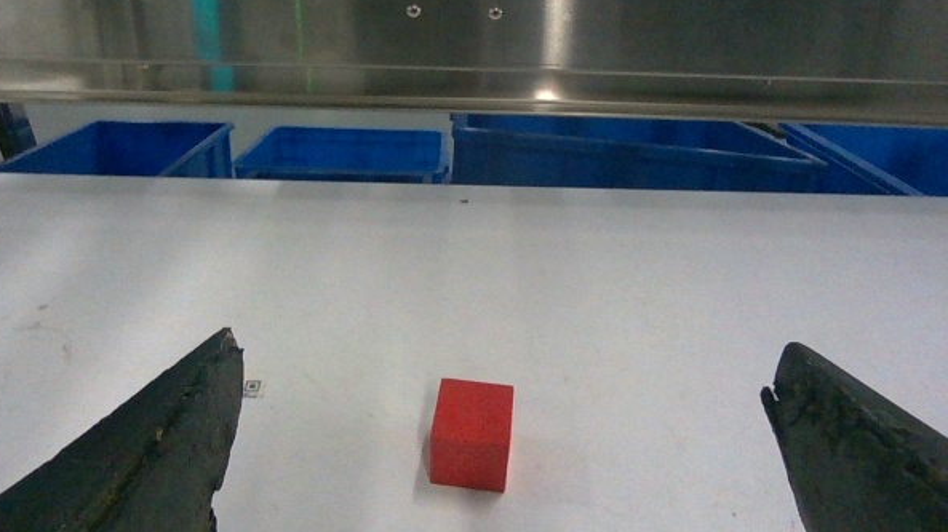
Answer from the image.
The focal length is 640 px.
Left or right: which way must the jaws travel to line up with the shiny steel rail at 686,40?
right
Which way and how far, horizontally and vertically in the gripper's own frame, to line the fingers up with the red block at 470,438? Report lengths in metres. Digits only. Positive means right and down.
-0.001, 0.157
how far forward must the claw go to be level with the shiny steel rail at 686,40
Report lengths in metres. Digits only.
0.381
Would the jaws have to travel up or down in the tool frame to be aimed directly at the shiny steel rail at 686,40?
down
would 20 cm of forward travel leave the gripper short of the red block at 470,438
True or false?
False
